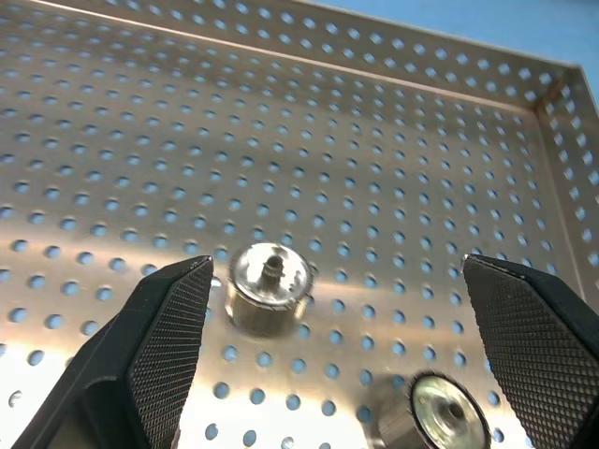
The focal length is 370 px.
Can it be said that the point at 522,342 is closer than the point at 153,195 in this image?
Yes

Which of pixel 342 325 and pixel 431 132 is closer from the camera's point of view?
pixel 342 325

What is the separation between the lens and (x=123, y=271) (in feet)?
0.664

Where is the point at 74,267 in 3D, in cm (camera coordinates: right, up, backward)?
(-11.9, -2.4, -19.9)

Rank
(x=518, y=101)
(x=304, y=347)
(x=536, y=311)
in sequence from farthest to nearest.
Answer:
(x=518, y=101), (x=304, y=347), (x=536, y=311)

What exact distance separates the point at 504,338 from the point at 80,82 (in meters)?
0.298

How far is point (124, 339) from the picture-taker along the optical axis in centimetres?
6.4

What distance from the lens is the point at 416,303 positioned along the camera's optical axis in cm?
22.1

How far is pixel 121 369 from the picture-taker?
5.9 centimetres

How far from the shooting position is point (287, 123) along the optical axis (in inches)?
10.94

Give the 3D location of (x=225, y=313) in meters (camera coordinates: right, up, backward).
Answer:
(-0.037, -0.049, -0.199)

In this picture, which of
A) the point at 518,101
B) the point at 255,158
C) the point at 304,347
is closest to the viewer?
the point at 304,347

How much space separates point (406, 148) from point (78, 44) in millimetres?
262

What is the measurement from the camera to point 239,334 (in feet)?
0.637

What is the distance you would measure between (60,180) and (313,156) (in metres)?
0.164

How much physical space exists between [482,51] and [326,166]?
16.6 centimetres

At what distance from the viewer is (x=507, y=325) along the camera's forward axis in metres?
0.083

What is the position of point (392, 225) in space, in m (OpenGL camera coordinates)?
(0.065, -0.002, -0.247)

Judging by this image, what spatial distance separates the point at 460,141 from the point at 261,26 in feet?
0.608

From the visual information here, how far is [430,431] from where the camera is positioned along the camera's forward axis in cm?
14.4

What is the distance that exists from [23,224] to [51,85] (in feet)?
0.363

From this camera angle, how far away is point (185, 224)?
224 mm

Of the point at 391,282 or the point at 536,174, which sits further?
the point at 536,174
